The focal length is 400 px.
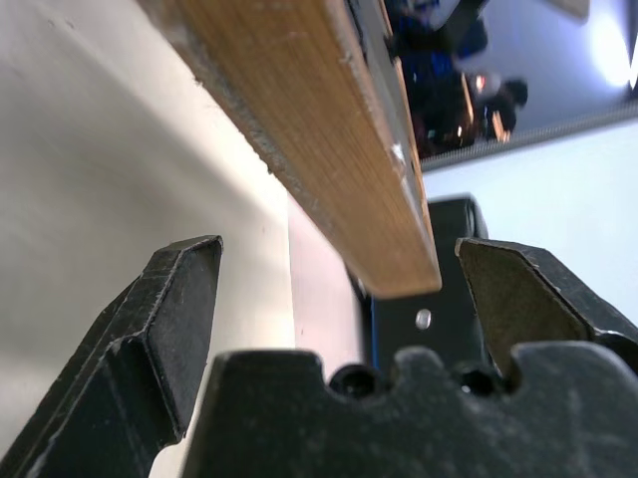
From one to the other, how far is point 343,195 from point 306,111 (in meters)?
0.03

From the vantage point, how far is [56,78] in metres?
0.15

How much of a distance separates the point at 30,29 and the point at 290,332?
0.20m

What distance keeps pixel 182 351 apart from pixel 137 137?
140 mm

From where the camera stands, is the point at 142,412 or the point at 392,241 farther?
the point at 392,241

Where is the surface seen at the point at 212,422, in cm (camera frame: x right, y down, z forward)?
(-1.1, 2.0, 4.3)

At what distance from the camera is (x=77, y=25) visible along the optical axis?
0.16m

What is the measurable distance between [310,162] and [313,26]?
0.095ft

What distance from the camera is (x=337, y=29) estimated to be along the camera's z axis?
70mm

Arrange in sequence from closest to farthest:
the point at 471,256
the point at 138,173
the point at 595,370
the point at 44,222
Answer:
the point at 595,370
the point at 471,256
the point at 44,222
the point at 138,173

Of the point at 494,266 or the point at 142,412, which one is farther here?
the point at 494,266

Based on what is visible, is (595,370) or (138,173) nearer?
(595,370)

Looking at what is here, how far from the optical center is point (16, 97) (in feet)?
0.43

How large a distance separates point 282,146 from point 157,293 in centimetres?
4.0

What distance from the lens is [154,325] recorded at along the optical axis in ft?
0.20

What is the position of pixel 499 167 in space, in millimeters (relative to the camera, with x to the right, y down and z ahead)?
(368, -141, 775)

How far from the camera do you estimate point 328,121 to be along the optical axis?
3.15 inches

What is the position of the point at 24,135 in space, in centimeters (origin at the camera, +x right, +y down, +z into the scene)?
(-9.7, -3.5, 13.1)

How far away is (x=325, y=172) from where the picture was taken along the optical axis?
91 millimetres

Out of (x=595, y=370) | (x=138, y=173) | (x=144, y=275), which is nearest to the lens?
(x=595, y=370)

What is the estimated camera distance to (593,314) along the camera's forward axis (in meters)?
0.06

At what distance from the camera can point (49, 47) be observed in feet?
0.49

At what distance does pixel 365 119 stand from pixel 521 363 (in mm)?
54
